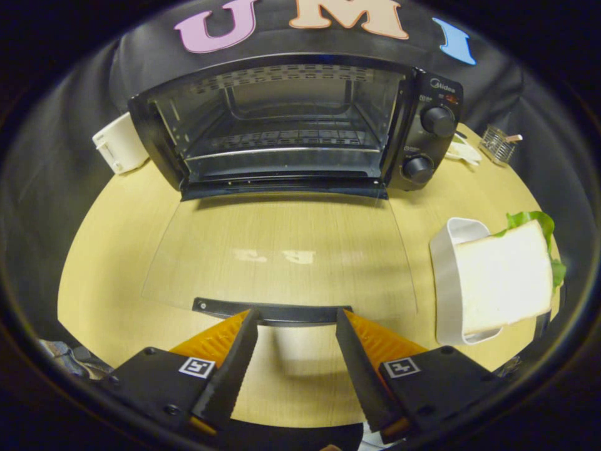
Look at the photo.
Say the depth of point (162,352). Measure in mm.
roughly 61 millimeters

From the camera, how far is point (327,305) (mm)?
roughly 184 millimeters

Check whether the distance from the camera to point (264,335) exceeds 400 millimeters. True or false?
false

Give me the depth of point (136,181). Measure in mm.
roughly 327 millimeters

